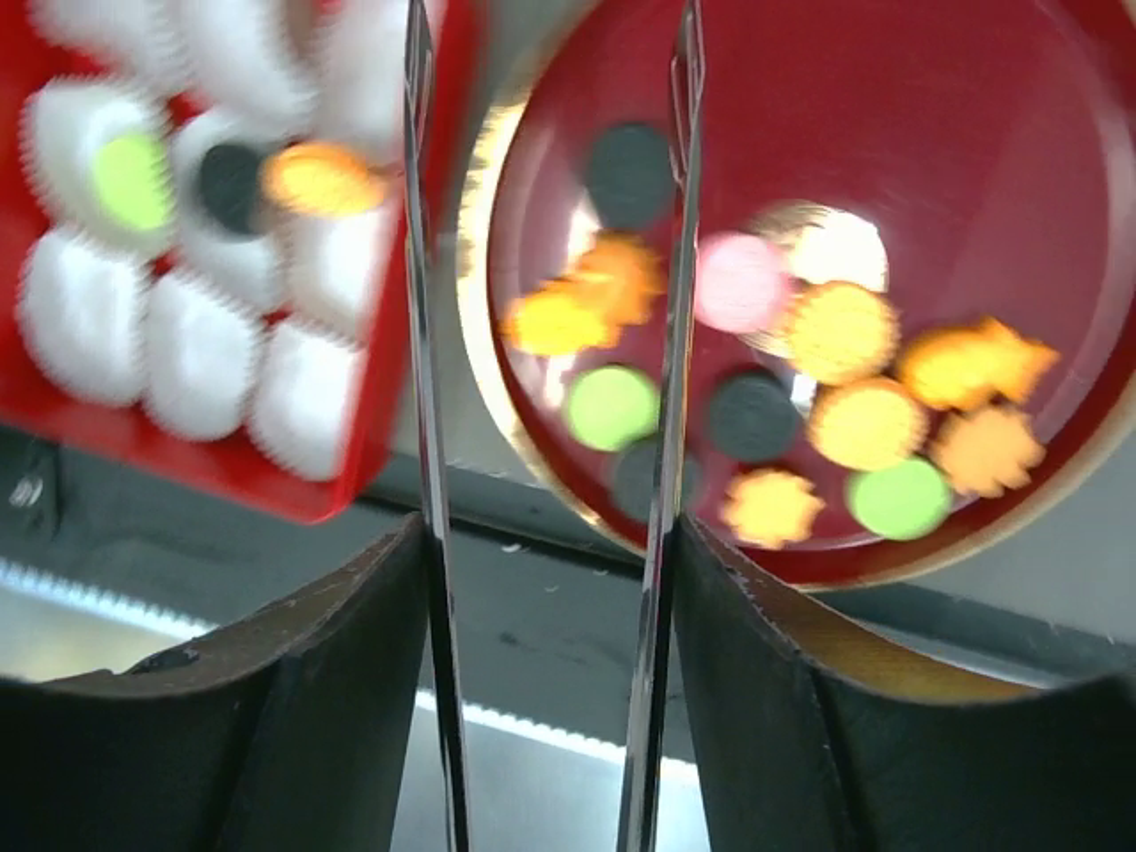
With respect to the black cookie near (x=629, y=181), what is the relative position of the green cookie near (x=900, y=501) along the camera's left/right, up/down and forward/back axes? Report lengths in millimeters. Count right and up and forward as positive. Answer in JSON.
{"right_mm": 137, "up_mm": -145, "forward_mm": 33}
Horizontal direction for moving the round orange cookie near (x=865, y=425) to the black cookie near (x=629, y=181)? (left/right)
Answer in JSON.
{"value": "left"}
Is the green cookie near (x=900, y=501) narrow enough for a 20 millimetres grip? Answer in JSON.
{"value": false}
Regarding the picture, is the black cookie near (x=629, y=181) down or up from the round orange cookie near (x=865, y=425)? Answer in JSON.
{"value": "up"}
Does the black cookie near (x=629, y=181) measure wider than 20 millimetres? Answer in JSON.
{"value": true}
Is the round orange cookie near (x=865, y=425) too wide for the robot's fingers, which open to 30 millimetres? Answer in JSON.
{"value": true}
